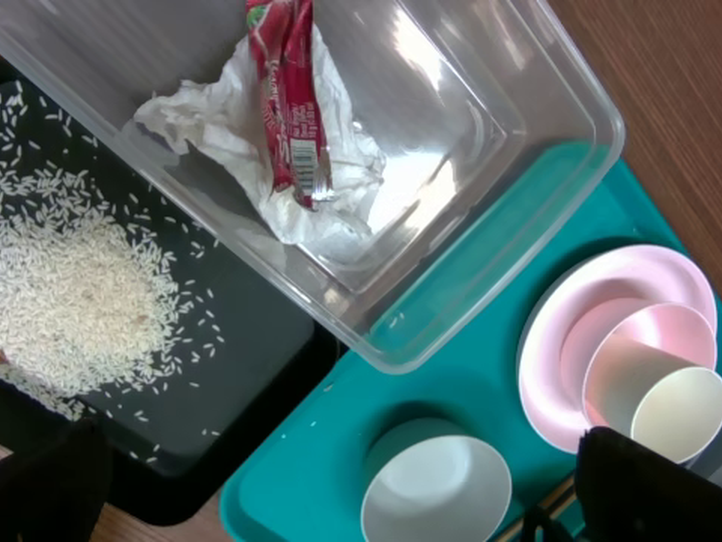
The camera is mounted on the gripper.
Range to the spot at pixel (522,176)? (Unit: centimeters) Format: JSON
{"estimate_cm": 34.8}
Looking at this photo, what's the depth of the spot at pixel (110,295)? (Unit: centimeters) Format: JSON
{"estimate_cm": 31.5}
Would you say the spot at pixel (414,68) lies more than 13 centimeters from where the camera is? Format: JSON
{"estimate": true}
Say whether the spot at pixel (536,23) sits closer to the lens than the spot at pixel (20,378) does. Format: JSON
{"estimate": true}
Determine whether the spot at pixel (239,500) or the spot at pixel (106,319) is closer to the camera. Format: JSON
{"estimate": "spot at pixel (106,319)"}
